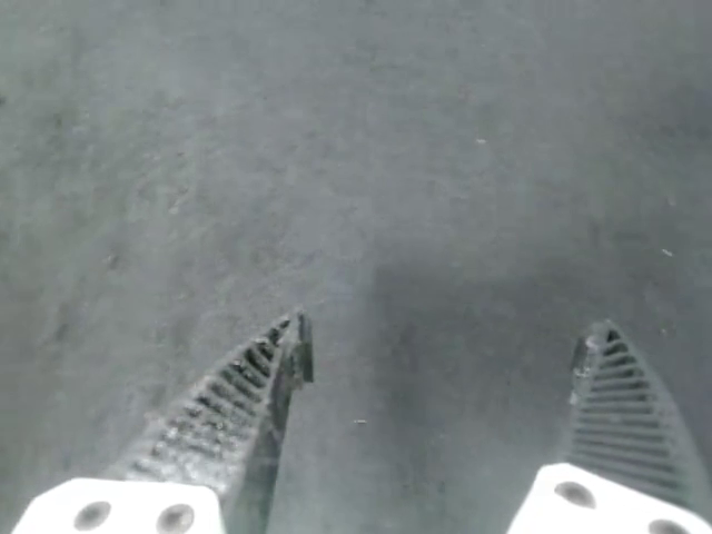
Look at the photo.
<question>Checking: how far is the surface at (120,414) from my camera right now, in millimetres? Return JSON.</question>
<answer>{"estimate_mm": 157}</answer>
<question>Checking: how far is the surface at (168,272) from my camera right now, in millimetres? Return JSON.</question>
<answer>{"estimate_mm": 163}</answer>
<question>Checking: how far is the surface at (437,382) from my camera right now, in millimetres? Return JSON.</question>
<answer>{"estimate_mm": 153}</answer>
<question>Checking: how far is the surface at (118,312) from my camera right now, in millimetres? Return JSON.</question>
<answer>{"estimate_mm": 162}</answer>
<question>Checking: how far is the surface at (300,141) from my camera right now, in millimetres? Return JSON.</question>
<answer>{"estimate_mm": 166}</answer>
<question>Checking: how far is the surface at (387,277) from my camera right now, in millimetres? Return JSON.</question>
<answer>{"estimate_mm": 158}</answer>
